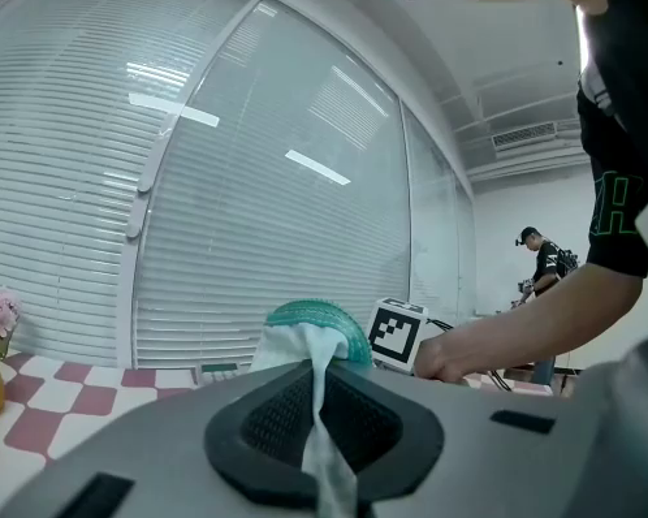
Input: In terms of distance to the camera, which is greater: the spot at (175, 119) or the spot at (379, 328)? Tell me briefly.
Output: The spot at (175, 119).
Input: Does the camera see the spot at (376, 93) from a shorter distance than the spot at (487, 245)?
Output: Yes.
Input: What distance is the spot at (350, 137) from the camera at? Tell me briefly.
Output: 75 cm.
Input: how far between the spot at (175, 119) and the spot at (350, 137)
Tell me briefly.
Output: Just about 65 cm.
